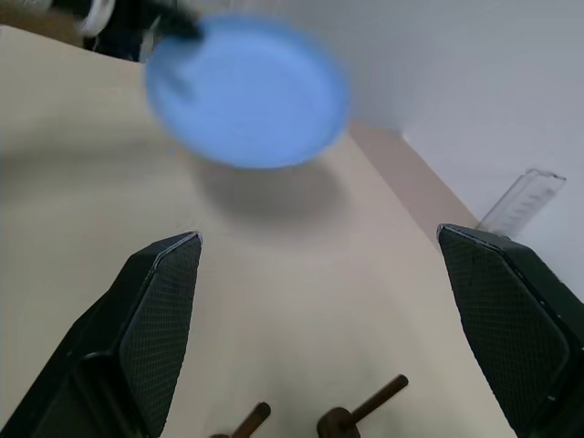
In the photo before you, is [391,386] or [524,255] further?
[391,386]

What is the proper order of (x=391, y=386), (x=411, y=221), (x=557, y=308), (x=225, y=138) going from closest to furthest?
(x=557, y=308) → (x=391, y=386) → (x=225, y=138) → (x=411, y=221)

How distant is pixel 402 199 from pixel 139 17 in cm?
49.7

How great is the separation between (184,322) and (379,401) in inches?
7.73

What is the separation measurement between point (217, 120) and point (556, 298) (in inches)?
12.84

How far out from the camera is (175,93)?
0.345 metres

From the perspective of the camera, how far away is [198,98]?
35.5 centimetres

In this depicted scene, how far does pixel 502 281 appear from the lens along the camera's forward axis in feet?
0.237

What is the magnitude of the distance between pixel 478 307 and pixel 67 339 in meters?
0.083

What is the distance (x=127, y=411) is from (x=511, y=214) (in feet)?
2.339

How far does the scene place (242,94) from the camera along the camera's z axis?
0.371m

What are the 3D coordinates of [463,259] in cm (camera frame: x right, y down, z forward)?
(4.4, 1.0, 8.9)

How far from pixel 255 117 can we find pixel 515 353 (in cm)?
32.8

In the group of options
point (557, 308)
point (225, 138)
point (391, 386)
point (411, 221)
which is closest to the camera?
point (557, 308)

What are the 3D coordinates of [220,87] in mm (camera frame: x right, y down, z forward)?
(-69, -135, 368)

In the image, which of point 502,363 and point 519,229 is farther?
point 519,229

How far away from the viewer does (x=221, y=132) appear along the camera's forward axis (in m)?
0.339

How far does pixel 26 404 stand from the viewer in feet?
0.173

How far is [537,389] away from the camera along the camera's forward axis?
0.063m

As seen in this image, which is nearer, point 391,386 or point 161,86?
point 391,386

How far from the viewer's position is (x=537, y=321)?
0.205ft

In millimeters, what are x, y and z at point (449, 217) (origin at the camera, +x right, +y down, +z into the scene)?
(303, -2, 675)

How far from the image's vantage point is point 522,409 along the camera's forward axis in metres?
0.067
